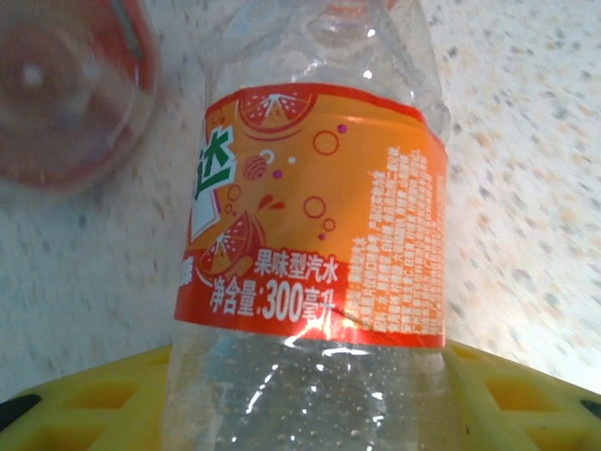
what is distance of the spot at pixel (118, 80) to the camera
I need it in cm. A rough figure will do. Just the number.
13
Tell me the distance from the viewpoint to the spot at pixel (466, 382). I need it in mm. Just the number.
68
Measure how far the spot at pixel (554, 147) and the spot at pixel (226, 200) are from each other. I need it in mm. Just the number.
106
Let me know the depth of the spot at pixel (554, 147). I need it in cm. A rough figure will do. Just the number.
11
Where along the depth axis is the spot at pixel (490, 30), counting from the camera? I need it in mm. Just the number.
120
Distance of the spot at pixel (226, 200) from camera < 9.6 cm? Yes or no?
Yes
